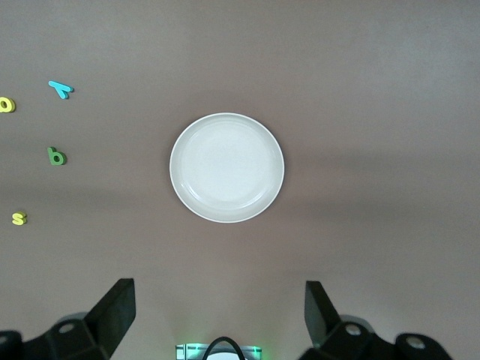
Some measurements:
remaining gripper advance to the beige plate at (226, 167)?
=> approximately 36.4 centimeters
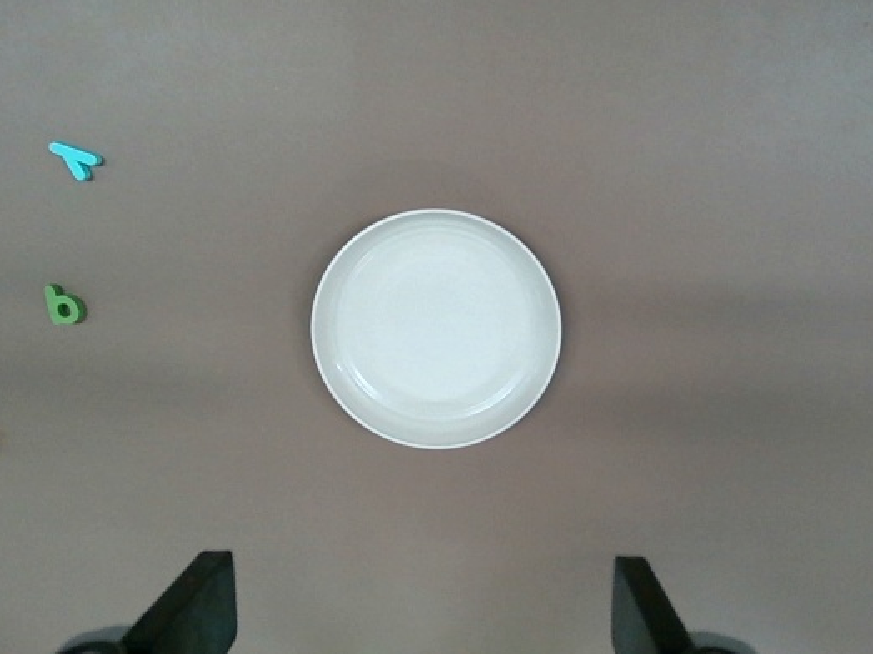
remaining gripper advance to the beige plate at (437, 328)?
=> approximately 37.1 centimeters
